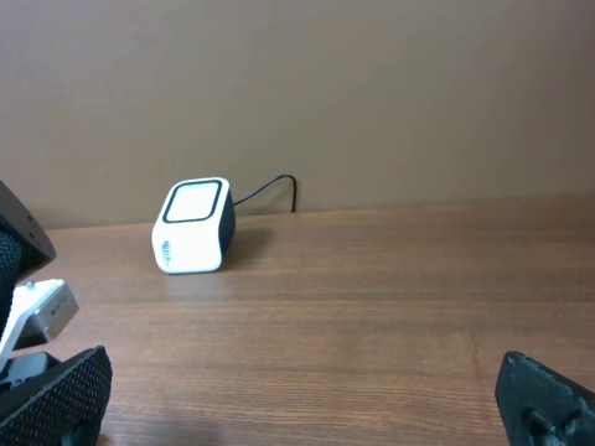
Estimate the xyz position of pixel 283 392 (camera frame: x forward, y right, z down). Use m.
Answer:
(0.325, -0.011, 0.137)

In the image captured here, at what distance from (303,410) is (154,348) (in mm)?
173

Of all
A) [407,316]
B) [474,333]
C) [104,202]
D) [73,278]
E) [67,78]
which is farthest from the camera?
[104,202]

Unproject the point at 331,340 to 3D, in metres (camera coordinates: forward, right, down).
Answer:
(0.371, 0.032, 0.108)

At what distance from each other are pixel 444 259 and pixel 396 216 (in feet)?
0.437

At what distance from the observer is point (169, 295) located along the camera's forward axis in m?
0.481

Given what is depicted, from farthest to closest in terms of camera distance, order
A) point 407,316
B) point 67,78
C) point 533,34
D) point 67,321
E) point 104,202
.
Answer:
point 104,202
point 67,78
point 533,34
point 407,316
point 67,321

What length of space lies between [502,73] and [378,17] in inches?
6.97

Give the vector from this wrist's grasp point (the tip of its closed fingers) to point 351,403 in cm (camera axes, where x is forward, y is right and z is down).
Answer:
(21.1, 4.0, 10.3)

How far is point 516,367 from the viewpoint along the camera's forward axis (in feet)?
0.283

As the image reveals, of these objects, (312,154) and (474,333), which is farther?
(312,154)

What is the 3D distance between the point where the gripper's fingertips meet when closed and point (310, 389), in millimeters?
248

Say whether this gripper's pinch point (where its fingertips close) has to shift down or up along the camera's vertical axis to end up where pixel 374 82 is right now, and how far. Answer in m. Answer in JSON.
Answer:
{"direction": "up", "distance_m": 0.226}

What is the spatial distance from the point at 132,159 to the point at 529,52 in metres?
0.598

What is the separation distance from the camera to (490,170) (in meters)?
0.576

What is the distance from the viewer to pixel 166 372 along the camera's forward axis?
364 millimetres

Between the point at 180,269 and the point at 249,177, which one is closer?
the point at 180,269

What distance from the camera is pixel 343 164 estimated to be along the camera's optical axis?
23.87 inches

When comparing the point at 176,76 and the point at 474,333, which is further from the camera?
the point at 176,76

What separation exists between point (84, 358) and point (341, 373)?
278 millimetres

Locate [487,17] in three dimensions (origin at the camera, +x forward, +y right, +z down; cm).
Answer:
(49.0, 23.6, -25.4)

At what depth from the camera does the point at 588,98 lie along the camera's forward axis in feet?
1.682

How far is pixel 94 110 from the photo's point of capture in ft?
2.072

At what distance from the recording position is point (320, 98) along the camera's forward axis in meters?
0.567

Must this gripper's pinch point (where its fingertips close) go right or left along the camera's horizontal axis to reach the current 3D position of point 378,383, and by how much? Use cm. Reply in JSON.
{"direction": "right", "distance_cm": 6.4}

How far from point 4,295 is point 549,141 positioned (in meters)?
0.620

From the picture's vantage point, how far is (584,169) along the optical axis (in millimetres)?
555
